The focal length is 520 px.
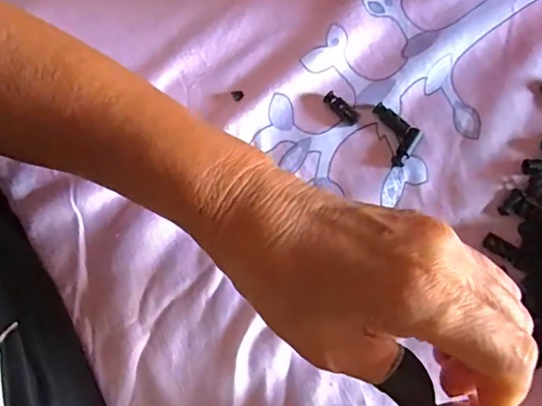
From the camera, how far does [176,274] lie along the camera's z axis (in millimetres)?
300

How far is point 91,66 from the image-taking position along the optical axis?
0.24 metres

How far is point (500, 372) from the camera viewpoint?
0.18m

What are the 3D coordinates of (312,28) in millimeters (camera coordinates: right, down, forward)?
(26, -111, 328)

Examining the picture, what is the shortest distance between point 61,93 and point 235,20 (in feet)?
0.46

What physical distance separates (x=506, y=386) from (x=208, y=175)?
141 millimetres

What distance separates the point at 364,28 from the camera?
328 millimetres

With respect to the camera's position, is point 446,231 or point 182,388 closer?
point 446,231

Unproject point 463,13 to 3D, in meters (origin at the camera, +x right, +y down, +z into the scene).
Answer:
(0.123, -0.121, 0.331)

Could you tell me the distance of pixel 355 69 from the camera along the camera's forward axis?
1.062 ft

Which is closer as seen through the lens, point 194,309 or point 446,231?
point 446,231

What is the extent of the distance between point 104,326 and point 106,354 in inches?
0.62

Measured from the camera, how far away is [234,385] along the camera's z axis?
285 mm

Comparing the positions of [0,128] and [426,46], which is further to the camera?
[426,46]

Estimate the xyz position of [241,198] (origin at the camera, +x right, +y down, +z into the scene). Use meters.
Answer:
(-0.012, -0.002, 0.211)

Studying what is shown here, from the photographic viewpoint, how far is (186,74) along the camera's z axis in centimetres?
32.5

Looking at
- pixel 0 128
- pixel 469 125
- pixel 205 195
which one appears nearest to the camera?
pixel 205 195

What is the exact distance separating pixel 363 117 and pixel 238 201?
14.0 centimetres

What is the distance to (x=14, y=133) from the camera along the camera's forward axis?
25.9cm

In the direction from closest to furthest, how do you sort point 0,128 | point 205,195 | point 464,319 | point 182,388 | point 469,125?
1. point 464,319
2. point 205,195
3. point 0,128
4. point 182,388
5. point 469,125

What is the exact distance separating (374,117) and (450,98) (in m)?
0.05

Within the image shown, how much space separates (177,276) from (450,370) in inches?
6.06

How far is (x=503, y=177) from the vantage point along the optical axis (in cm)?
31.0
